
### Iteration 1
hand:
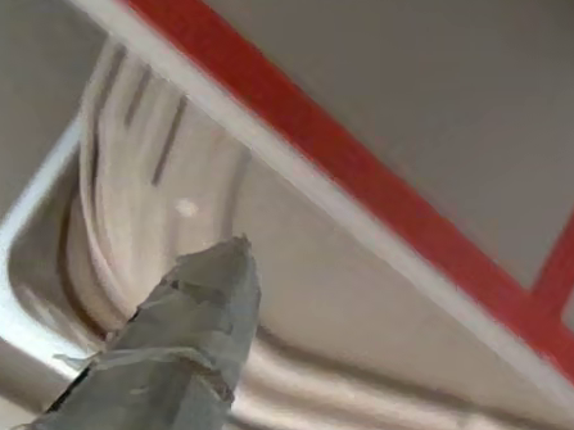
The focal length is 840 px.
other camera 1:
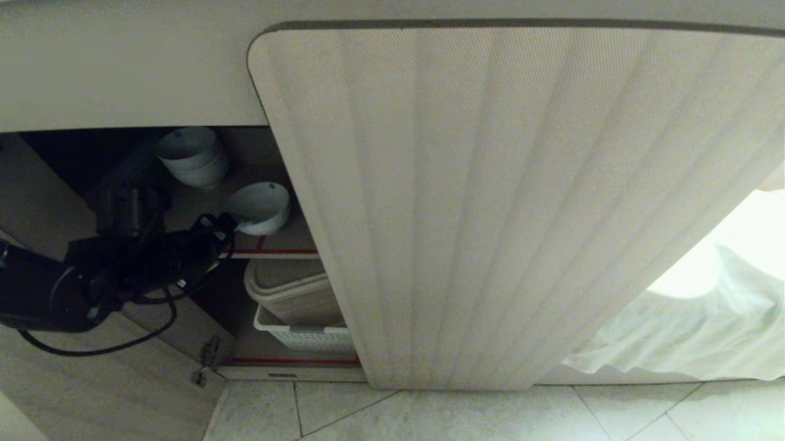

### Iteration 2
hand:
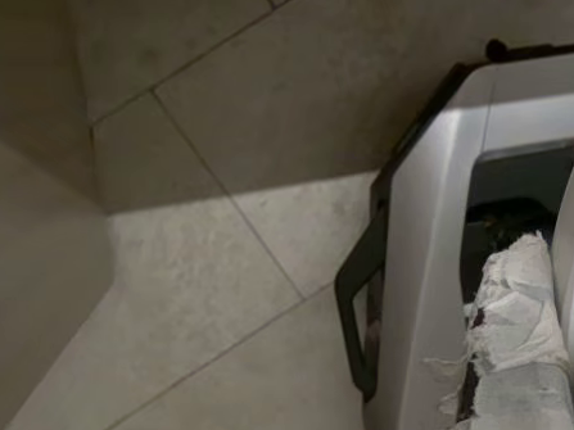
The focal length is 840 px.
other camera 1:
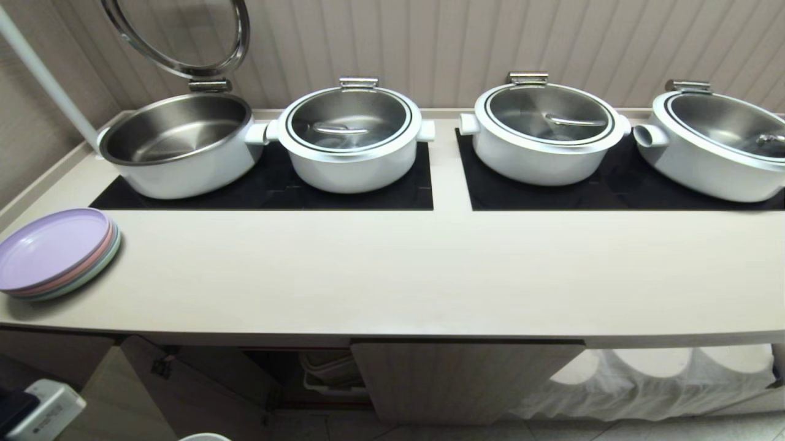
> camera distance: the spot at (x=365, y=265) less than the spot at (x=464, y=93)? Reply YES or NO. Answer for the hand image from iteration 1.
NO
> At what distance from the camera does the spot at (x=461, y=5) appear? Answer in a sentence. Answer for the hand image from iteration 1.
That's 151 mm.
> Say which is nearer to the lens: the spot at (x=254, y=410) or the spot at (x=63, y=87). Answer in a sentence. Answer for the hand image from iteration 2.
The nearer one is the spot at (x=63, y=87).
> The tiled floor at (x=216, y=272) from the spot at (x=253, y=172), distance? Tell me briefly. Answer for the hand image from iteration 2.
Roughly 142 mm.
